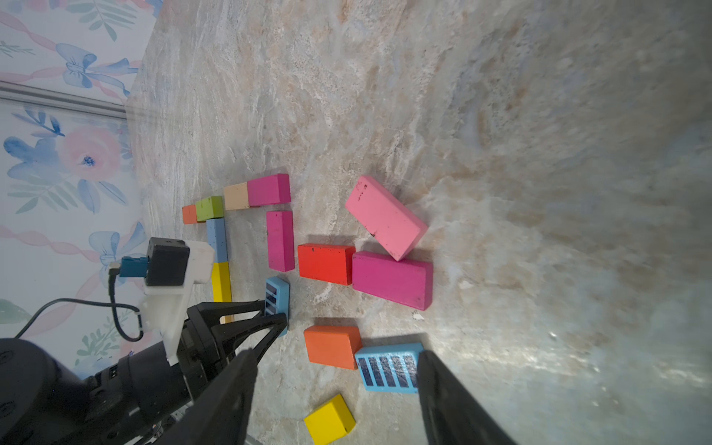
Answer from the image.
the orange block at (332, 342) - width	3 cm
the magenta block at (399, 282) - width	3 cm
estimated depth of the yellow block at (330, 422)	24 cm
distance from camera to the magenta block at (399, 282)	18 cm
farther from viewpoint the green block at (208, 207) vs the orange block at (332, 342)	The green block
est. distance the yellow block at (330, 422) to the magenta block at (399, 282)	16 cm
